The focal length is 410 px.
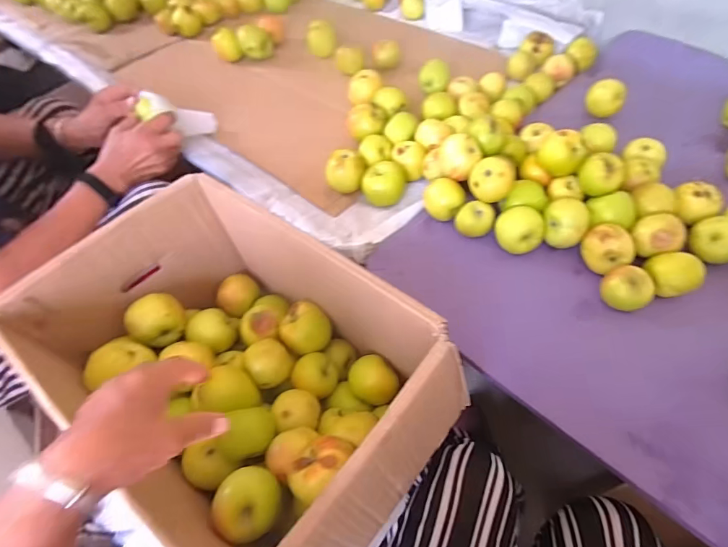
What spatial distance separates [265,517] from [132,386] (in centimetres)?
19.6

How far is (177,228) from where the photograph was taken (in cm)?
57.7

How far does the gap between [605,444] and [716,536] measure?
113 millimetres

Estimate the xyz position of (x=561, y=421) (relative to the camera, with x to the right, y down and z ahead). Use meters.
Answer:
(0.219, 0.164, 0.432)

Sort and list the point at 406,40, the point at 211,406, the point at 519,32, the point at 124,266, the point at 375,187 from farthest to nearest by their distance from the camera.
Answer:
the point at 406,40 > the point at 519,32 > the point at 375,187 > the point at 124,266 > the point at 211,406

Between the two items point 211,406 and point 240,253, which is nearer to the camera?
point 211,406

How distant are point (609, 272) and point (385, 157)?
1.249 feet

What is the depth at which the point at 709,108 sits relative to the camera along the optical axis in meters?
0.655

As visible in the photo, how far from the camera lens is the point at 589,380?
459mm

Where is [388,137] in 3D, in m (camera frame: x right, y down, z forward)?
(0.044, -0.230, 0.707)

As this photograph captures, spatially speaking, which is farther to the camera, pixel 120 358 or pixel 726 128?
pixel 726 128

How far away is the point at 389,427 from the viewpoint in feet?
1.103

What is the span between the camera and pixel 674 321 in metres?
0.493

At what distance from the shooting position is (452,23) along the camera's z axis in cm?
95.8

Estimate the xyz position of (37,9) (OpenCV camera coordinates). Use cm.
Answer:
(-90.0, -73.0, 125.4)

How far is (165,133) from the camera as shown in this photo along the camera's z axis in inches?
28.29

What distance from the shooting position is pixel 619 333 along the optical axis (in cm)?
48.3

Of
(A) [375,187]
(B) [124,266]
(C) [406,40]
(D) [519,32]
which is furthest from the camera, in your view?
(C) [406,40]

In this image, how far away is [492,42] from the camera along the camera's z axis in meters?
0.912

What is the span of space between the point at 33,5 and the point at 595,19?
1.471 m

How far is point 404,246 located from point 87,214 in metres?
0.475

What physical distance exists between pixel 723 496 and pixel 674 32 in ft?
2.666
